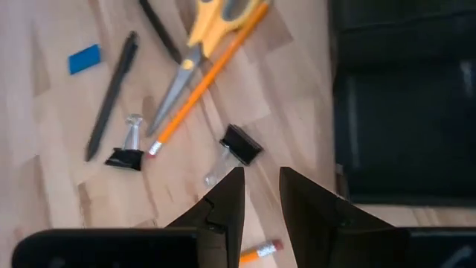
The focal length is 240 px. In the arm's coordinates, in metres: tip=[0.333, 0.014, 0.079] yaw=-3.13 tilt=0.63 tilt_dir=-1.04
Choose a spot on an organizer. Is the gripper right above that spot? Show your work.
Organizer: pixel (402, 97)
Spot straight below the gripper: (293, 176)
Error right in the image ≈ 0.080 m
Error up in the image ≈ 0.055 m
Image right, in the arm's axes = (cos(yaw), sin(yaw)) = (cos(-3.13), sin(-3.13)) = (-1.000, -0.012)
Image up, in the arm's axes = (-sin(yaw), cos(yaw)) = (0.012, -1.000)
Move = error right * image right + error up * image up = 0.080 * (-1.000, -0.012) + 0.055 * (0.012, -1.000) = (-0.079, -0.056) m
Target = tip + move = (0.333, 0.014) + (-0.079, -0.056) = (0.254, -0.042) m
Distance to move = sqrt((-0.079)^2 + (-0.056)^2) = 0.097 m
Lined up (within 0.02 m)? 0.097 >= 0.02, so no
